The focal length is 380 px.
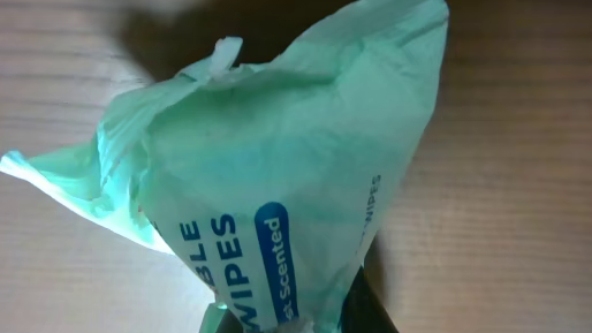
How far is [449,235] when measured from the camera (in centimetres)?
11.2

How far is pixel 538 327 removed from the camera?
0.449ft

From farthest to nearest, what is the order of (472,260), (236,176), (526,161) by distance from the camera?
1. (472,260)
2. (526,161)
3. (236,176)

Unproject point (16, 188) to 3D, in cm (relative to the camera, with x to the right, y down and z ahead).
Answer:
(-7.9, 0.6, 10.4)

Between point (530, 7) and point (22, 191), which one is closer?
point (530, 7)

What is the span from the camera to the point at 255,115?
0.07 m

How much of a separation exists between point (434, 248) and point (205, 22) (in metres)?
0.09

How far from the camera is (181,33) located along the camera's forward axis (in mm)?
81

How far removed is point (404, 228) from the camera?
0.11 meters

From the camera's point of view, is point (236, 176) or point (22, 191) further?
point (22, 191)

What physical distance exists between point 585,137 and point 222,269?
0.309 ft

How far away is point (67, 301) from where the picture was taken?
13.1cm

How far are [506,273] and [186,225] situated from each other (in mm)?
107

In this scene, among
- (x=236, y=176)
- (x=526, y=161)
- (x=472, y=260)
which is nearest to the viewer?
(x=236, y=176)

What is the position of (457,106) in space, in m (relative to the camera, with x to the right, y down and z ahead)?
(0.039, -0.014, 0.090)

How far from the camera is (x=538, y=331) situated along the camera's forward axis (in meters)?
0.14

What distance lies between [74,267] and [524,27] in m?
0.14

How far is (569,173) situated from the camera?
0.10m

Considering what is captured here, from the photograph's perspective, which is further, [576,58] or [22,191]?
[22,191]

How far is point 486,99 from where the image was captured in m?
0.09

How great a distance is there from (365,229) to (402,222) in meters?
0.04

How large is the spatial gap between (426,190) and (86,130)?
9.1cm

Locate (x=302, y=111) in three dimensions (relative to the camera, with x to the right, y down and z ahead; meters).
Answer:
(0.001, -0.010, 0.068)
